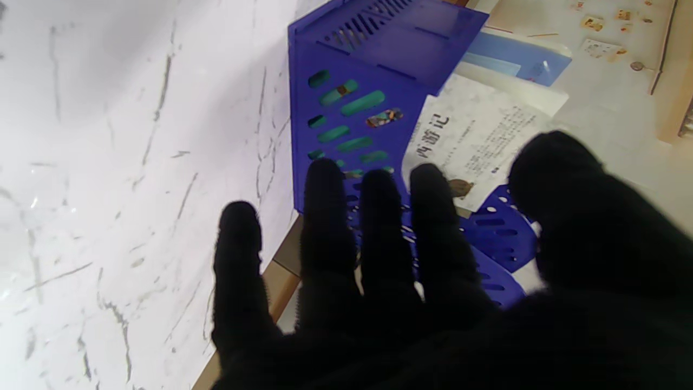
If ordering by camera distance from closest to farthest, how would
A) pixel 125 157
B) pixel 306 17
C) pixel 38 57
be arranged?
pixel 38 57, pixel 125 157, pixel 306 17

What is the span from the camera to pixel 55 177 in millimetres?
144

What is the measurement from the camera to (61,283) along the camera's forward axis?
6.85 inches

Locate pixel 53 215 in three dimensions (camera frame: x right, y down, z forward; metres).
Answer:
(-0.148, 0.010, 0.151)

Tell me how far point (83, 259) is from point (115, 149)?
0.244 ft

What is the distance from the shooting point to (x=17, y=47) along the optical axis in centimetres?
10.9

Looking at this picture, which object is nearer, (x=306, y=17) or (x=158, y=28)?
(x=158, y=28)

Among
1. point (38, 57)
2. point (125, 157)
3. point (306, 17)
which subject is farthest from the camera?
point (306, 17)

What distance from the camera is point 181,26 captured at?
170 millimetres

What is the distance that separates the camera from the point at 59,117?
0.437 feet

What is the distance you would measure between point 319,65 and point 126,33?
0.520 ft

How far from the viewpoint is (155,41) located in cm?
16.0

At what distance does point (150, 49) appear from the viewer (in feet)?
0.523

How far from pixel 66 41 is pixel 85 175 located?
0.068 meters

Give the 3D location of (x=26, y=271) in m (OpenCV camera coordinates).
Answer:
(-0.163, 0.039, 0.151)

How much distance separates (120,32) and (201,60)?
0.058 m

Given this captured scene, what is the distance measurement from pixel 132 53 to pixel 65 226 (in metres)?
0.101

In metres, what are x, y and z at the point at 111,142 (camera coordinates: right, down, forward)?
(-0.126, -0.030, 0.164)

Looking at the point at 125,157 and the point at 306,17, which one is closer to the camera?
the point at 125,157

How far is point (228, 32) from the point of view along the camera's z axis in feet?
0.680

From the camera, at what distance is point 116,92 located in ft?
0.501
